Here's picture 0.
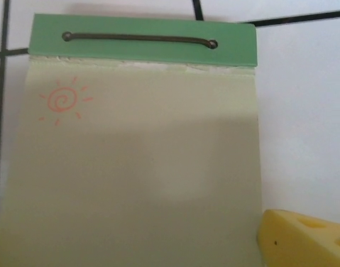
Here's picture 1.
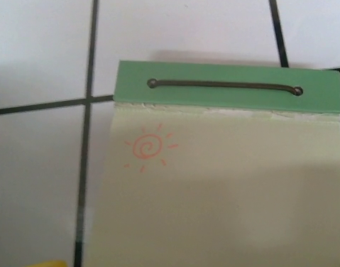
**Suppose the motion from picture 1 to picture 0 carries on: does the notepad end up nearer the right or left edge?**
left

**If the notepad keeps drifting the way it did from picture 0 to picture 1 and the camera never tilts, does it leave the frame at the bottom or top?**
bottom

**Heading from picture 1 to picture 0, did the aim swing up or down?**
down

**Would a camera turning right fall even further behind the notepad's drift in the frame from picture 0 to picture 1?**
no

